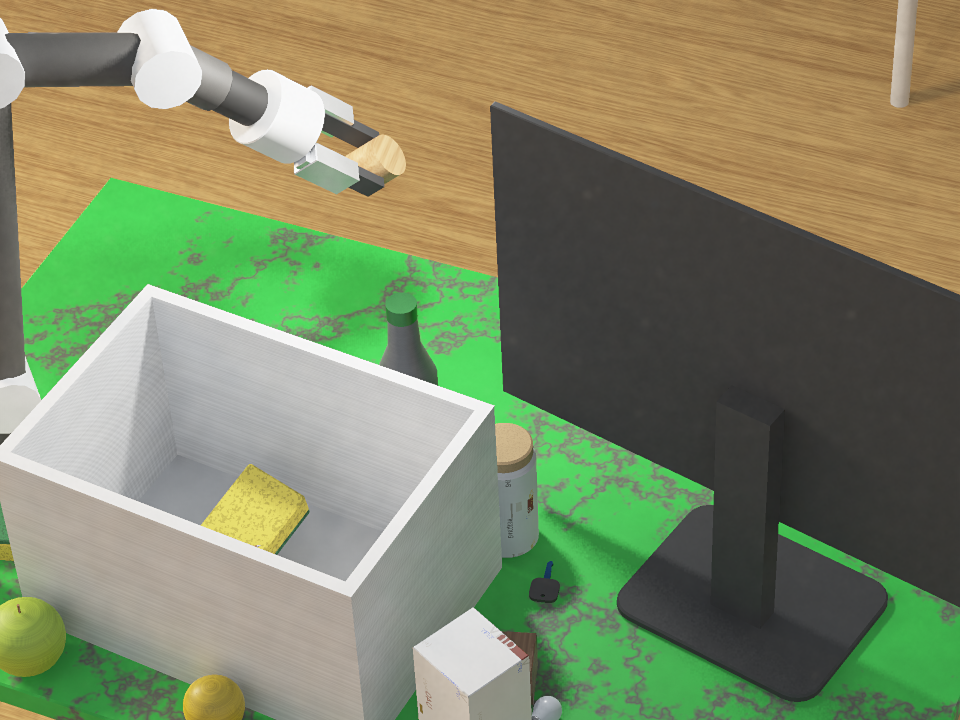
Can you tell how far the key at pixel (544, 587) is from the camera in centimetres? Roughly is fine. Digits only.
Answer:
262
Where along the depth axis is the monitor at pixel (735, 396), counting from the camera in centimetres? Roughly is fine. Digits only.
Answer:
241
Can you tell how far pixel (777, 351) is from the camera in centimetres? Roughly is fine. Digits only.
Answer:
236
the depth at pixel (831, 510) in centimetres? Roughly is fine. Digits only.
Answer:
244
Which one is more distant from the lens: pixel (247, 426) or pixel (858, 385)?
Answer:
pixel (247, 426)
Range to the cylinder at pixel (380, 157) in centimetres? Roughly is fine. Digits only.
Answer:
268
